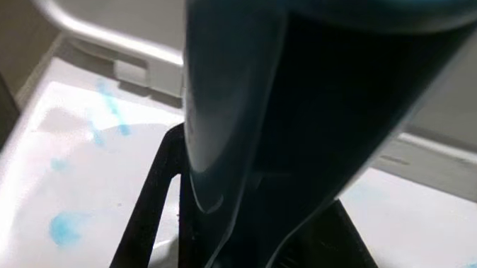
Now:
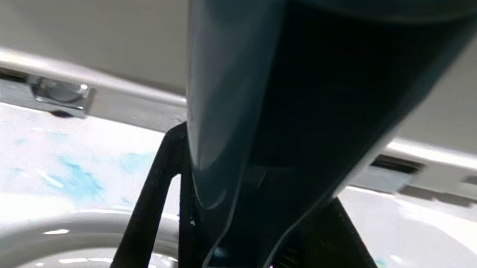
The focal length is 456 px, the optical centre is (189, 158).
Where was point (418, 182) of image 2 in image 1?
out of view
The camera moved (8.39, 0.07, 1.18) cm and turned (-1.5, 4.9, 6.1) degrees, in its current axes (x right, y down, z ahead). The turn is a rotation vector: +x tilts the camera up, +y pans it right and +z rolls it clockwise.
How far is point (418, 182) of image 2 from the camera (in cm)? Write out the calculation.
Match in image 1: out of view, so can't triangulate
Depth ≈ 22.8 cm
